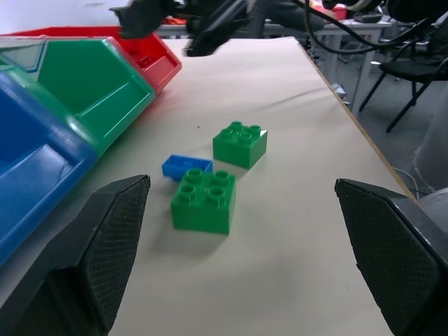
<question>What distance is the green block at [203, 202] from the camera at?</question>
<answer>15.4 cm</answer>
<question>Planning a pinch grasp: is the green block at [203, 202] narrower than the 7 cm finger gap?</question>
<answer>Yep</answer>
